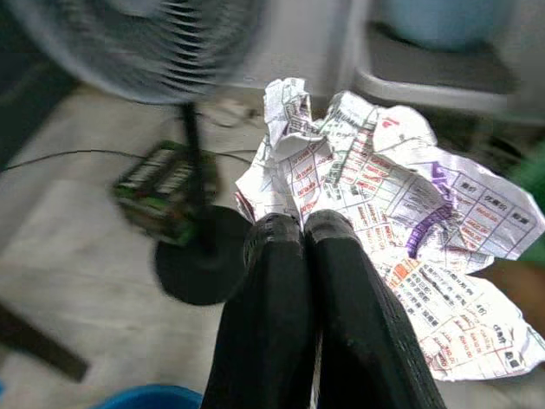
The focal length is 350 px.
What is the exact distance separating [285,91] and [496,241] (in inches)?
3.44

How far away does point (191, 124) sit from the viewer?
58.1 centimetres

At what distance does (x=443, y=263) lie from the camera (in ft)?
0.39

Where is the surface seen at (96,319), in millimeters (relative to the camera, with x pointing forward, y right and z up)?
(823, -410, -268)

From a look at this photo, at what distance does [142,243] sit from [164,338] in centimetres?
25.4

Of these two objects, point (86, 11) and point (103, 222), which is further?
point (103, 222)

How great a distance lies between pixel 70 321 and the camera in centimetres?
81.9

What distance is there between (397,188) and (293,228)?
58mm

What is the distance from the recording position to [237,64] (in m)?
0.39

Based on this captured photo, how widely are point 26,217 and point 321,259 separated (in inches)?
44.19

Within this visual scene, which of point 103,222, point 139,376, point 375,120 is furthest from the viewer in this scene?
point 103,222

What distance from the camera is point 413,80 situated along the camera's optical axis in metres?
0.78

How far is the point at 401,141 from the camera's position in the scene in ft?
0.43

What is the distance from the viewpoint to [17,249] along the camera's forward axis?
908 millimetres

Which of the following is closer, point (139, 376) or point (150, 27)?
point (150, 27)

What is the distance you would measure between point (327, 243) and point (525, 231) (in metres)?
0.08

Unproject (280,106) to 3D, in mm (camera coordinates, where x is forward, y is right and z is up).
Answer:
(109, 2, 30)

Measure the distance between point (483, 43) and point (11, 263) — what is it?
51.01 inches

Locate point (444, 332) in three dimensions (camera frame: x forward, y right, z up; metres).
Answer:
(0.101, 0.049, -0.036)

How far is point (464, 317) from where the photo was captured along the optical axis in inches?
4.09

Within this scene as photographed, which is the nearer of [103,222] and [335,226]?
[335,226]

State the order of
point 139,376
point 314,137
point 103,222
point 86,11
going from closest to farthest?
point 314,137 < point 86,11 < point 139,376 < point 103,222

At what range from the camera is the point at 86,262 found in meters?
0.90
